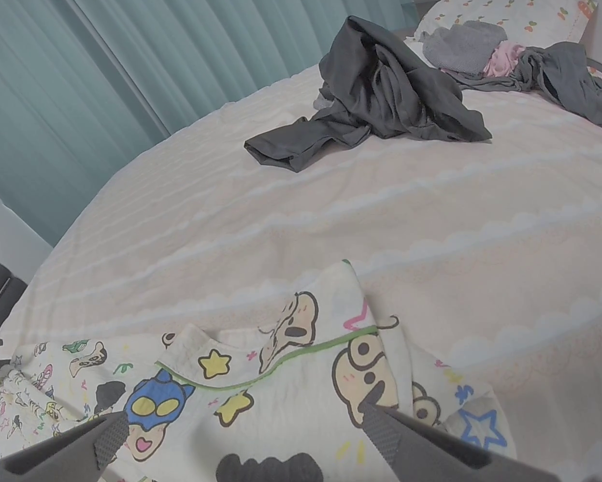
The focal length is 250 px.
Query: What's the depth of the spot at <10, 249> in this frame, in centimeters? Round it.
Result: I'd estimate 119cm.
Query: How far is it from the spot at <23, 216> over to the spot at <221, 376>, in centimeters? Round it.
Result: roughly 263cm
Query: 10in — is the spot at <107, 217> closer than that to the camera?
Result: No
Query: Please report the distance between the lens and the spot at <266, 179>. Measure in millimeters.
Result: 327mm.
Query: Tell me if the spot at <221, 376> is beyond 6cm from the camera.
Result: Yes
